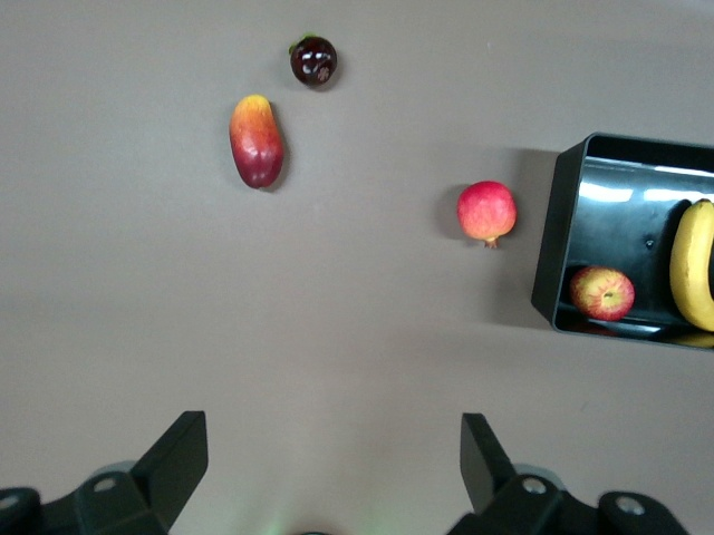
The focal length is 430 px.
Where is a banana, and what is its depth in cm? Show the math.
Pixel: (691, 266)
Edges: (691, 204), (691, 324)
Span in the image = 324 - 204 = 120 px
True span ≈ 16.5 cm
Depth = focal length × true span / span in the image = 430 × 16.5 / 120 = 59.1 cm
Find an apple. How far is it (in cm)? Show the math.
Pixel: (602, 293)
Edges: (597, 319), (607, 268)
Span in the image = √((607 - 597)² + (319 - 268)²) = 52 px
True span ≈ 6.9 cm
Depth = focal length × true span / span in the image = 430 × 6.9 / 52 = 57.1 cm
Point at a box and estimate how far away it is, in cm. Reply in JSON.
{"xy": [553, 256], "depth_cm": 55.6}
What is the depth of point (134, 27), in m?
0.59
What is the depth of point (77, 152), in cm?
61.8
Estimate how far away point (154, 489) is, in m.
0.12
